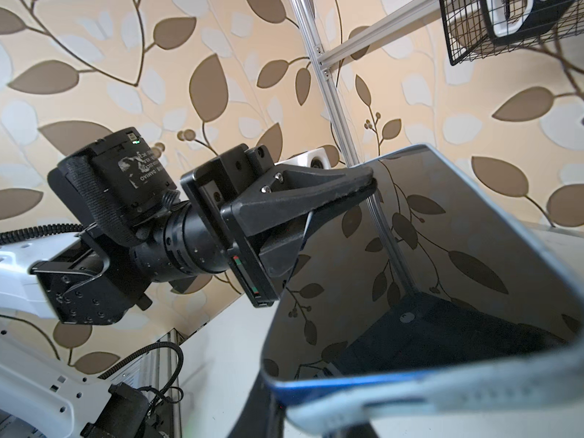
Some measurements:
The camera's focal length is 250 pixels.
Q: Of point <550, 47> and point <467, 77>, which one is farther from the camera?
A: point <467, 77>
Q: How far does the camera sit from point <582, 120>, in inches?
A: 14.0
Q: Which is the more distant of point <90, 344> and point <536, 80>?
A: point <90, 344>
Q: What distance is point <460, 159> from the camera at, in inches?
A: 21.2
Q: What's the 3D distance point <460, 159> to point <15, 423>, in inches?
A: 33.2
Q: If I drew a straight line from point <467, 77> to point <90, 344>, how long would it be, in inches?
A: 39.7
